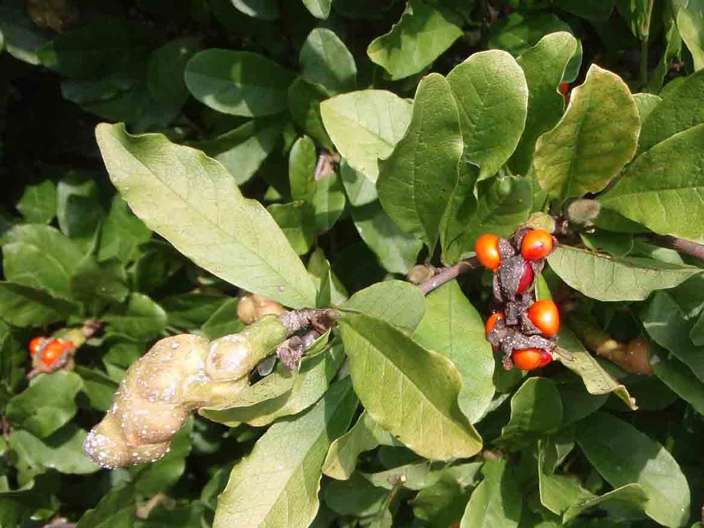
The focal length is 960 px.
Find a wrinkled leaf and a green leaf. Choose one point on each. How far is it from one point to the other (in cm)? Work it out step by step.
Wrinkled leaf: pixel (203, 216), depth ≈ 26.2 cm
Green leaf: pixel (276, 487), depth ≈ 26.4 cm
Difference across the image ≈ 7.7 cm
Depth difference = 26.4 − 26.2 = 0.2 cm
Total distance = √(difference across the image² + depth difference²) = √(7.7² + 0.2²) = 7.7 cm
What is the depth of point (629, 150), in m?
0.263
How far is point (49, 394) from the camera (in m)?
0.359
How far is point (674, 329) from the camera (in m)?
0.285
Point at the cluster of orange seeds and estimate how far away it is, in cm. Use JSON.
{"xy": [517, 297], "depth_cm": 26.1}
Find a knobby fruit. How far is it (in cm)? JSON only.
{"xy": [176, 390], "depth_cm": 23.2}
